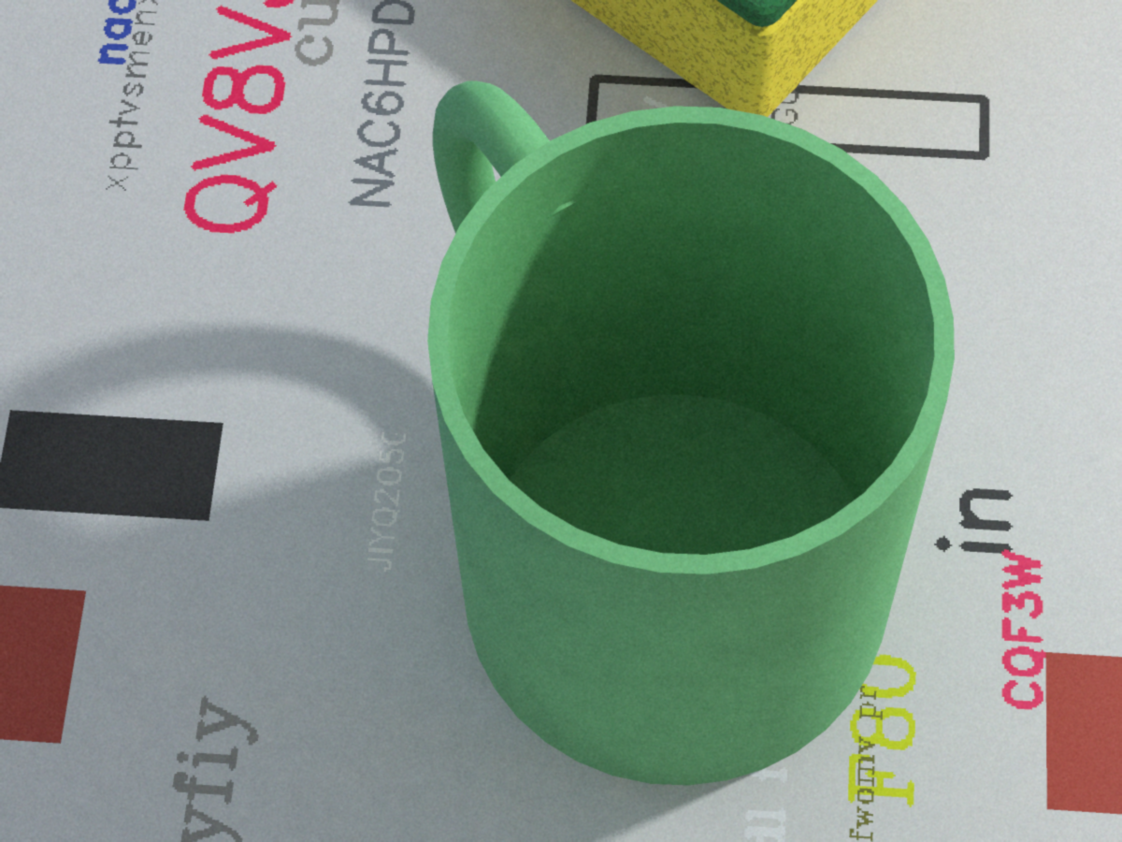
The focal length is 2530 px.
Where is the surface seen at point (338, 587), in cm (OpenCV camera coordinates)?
(-4.2, 3.1, 47.2)

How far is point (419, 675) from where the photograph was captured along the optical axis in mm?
464

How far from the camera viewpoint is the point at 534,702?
1.452 feet

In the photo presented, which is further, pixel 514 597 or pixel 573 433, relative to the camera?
pixel 573 433

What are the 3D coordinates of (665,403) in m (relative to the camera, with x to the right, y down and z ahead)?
(0.020, -0.003, 0.482)

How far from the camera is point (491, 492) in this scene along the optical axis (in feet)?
1.22

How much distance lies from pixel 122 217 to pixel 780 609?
187 mm

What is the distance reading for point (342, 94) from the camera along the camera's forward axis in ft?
1.70

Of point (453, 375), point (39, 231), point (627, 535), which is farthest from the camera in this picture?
point (39, 231)

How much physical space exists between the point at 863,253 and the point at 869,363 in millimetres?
30

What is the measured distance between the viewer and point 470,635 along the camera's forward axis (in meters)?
0.47

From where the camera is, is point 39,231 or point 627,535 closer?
point 627,535

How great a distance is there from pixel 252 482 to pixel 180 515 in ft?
0.05

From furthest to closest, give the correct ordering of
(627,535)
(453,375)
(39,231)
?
(39,231), (627,535), (453,375)

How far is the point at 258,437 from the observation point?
485 mm

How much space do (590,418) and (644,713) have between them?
79 millimetres

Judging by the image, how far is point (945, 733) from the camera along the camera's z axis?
457mm

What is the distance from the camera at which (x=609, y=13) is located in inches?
20.38

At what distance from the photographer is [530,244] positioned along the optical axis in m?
0.41

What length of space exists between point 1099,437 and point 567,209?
13.0 centimetres

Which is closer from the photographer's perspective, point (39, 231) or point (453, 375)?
point (453, 375)

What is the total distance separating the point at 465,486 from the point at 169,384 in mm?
124

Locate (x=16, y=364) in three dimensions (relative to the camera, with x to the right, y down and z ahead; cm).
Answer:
(-10.6, -1.1, 49.3)
